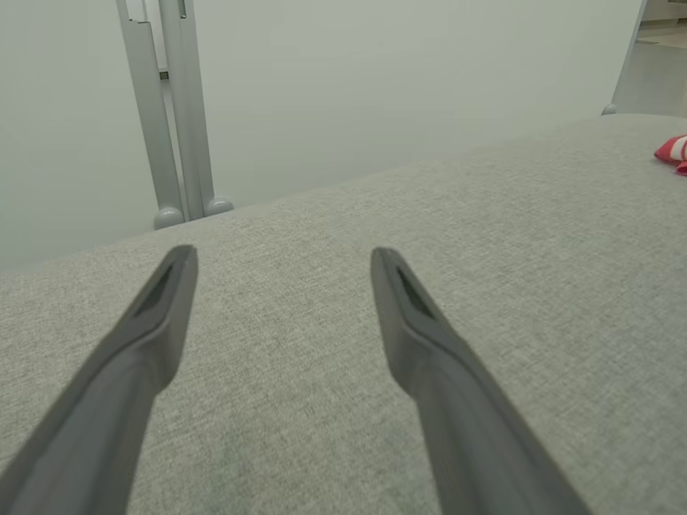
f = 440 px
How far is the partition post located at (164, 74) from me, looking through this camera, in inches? 18.4 inches
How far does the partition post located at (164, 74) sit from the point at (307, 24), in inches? 7.6 inches
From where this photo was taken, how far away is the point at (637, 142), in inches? 16.6 inches
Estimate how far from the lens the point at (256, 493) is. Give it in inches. 4.7 inches
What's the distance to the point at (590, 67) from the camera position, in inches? 36.6 inches
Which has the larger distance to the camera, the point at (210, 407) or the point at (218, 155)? the point at (218, 155)
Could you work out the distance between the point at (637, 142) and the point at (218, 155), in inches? 17.5 inches
